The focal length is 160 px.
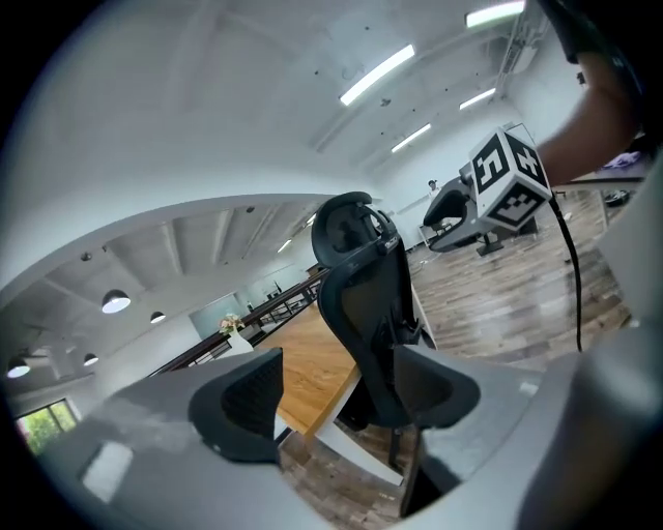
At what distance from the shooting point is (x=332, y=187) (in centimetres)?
280.6

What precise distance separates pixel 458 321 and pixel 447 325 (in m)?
0.12

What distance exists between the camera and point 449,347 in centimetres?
101.1

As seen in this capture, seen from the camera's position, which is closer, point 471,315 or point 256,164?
point 471,315

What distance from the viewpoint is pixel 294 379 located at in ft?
1.42

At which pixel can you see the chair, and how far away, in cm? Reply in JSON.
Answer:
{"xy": [363, 301], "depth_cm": 38.7}

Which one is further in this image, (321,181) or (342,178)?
(342,178)

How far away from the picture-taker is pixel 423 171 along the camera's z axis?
376.8 centimetres

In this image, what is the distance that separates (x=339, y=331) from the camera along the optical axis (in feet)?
1.02

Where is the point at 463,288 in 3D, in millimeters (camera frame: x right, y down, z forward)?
(1584, 254, 1594)

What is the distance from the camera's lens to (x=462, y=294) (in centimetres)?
151.0

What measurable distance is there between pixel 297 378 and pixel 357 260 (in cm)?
41.5

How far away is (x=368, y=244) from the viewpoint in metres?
0.40

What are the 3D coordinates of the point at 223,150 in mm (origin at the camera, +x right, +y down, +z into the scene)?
(-1369, -1446, 1411)

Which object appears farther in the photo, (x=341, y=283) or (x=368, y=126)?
(x=368, y=126)

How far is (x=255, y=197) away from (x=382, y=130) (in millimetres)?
3520

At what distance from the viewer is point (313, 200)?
253.3cm

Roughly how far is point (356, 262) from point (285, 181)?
2.18 m
